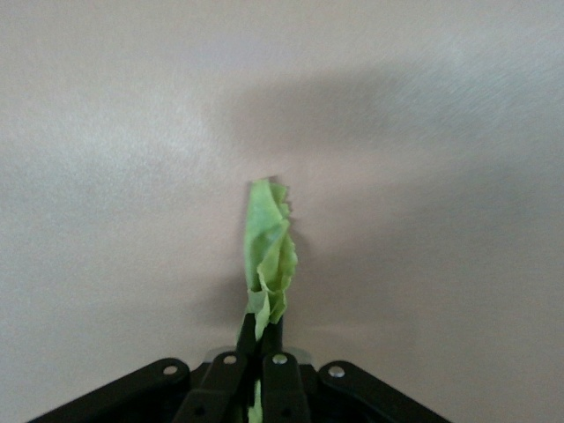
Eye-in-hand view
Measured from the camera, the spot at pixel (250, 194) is 158 millimetres away.
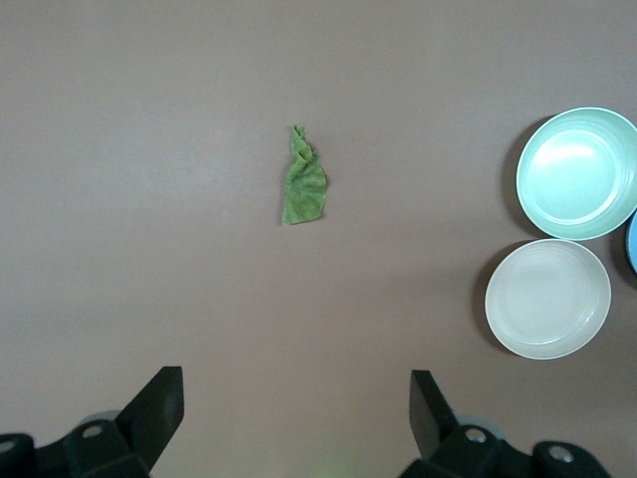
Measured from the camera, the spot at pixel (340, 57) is 578 millimetres away.
